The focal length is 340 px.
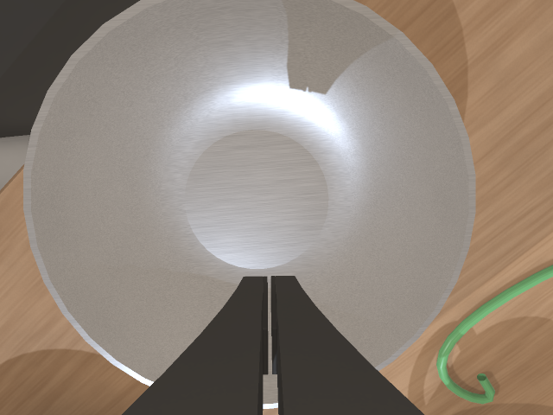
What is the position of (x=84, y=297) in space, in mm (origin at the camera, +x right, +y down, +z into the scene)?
(-90, 43, 162)

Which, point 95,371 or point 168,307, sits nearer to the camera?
point 168,307

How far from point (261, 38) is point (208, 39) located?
0.022 metres

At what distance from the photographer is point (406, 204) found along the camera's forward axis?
174mm

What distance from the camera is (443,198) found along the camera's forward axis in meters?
0.158

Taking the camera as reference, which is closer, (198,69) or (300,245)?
(198,69)

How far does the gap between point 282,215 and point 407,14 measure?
119 mm

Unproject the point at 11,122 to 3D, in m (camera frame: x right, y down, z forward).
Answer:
(-0.430, -0.138, 0.559)

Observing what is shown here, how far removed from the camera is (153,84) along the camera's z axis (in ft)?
0.506

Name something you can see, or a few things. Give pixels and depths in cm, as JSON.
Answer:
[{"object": "bowl", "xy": [247, 176], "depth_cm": 18.5}]

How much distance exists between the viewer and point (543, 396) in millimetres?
238

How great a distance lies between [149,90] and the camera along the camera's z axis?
155 mm

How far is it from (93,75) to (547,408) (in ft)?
1.122

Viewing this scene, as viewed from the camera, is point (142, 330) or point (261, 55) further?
point (142, 330)

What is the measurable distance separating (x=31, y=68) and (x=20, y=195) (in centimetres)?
41.1

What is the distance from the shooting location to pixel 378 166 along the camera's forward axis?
0.176 m

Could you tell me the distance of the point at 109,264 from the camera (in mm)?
173

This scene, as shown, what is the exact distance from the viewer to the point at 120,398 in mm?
226
